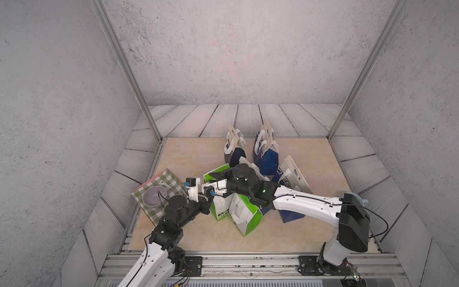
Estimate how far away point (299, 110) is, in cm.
112.0
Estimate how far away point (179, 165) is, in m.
1.10
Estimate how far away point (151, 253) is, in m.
0.52
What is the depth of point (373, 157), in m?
0.89
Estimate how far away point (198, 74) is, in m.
0.94
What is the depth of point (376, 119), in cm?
86.8
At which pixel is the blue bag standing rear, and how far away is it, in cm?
(266, 157), 94.7 cm
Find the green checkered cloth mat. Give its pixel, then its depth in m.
(164, 179), 1.023 m
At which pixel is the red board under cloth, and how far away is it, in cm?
(165, 170), 105.3 cm
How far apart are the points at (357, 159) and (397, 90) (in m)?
0.39
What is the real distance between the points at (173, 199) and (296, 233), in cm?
58.9
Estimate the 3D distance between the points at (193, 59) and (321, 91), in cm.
71.2
